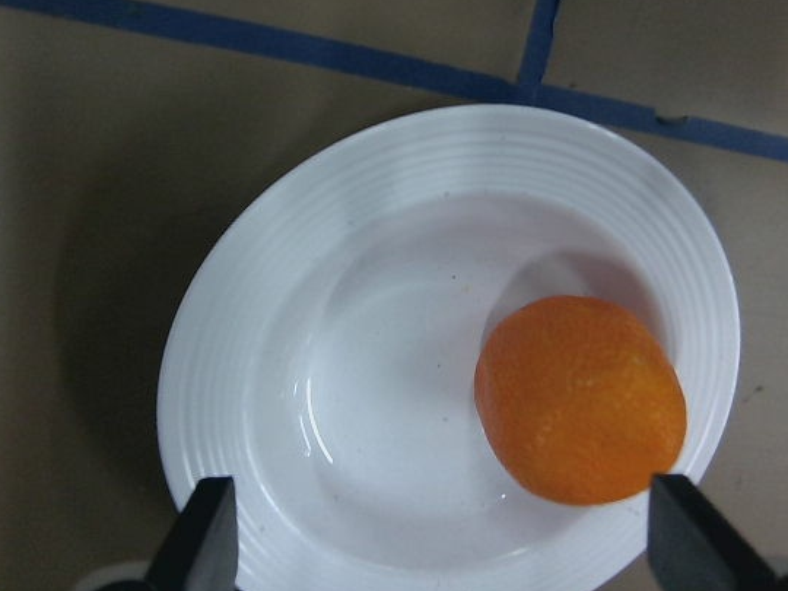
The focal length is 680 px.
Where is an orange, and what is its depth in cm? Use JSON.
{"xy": [578, 397], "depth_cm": 22.0}
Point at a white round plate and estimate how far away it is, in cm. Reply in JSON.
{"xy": [336, 320], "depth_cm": 24.4}
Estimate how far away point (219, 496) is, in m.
0.137
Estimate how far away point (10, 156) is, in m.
0.219
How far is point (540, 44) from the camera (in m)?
0.245
